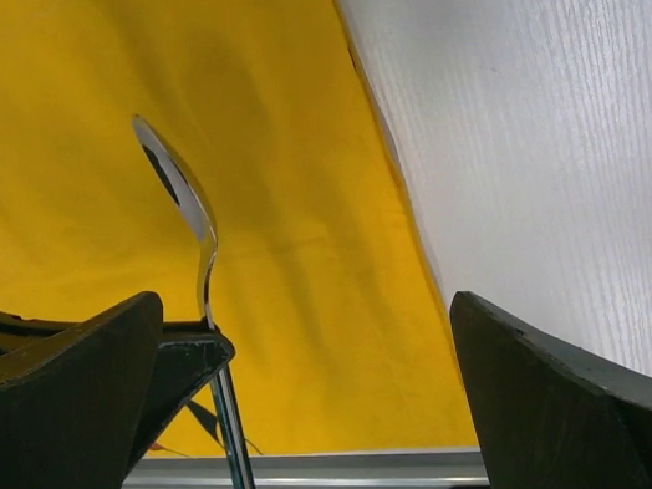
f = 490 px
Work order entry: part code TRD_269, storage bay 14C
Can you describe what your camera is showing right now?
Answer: A metal spoon is near my black gripper, above a bright yellow cloth. The cloth lies beside a pale white surface with a fine grain, and a grey metallic edge runs along the bottom. Dark gripper parts fill the lower corners.
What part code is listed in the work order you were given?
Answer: TRD_269
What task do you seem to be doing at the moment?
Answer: I seem to be picking up or moving a spoon over a yellow surface.
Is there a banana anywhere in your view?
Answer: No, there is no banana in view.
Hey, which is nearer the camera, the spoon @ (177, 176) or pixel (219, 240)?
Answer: spoon @ (177, 176)
